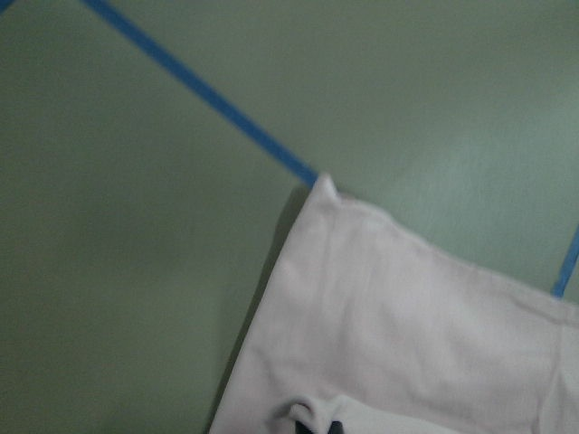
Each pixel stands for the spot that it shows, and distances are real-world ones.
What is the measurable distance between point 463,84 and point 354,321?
0.198m

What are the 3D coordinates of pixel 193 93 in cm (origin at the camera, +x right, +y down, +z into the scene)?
(-6.0, -7.8, 26.1)

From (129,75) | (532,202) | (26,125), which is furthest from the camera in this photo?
(532,202)

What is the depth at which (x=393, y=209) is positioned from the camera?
0.920 ft

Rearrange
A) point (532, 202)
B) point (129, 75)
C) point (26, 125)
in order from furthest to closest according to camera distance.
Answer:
point (532, 202), point (129, 75), point (26, 125)

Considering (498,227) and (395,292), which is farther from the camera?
(498,227)

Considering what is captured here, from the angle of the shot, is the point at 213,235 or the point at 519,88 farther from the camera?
the point at 519,88

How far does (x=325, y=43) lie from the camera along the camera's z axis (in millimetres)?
293

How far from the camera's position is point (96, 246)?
0.756 ft

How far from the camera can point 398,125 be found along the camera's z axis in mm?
295

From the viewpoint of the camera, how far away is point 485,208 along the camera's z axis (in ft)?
0.983

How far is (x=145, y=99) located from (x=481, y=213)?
23.8 centimetres

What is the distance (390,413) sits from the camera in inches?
9.83

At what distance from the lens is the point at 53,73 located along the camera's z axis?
0.797 feet

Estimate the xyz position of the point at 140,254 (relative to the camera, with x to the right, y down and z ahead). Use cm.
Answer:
(-8.4, 2.0, 23.7)

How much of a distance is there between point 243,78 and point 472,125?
17.1cm

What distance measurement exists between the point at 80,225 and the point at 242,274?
94 millimetres

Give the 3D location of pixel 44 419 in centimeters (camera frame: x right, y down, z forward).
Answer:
(-12.3, 10.1, 21.0)

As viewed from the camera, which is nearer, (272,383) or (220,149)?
(272,383)

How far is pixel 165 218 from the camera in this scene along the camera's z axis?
0.243 m

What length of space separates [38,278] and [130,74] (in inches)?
5.05

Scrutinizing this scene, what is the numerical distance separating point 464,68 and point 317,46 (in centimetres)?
11.7

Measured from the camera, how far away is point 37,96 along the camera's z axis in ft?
0.780
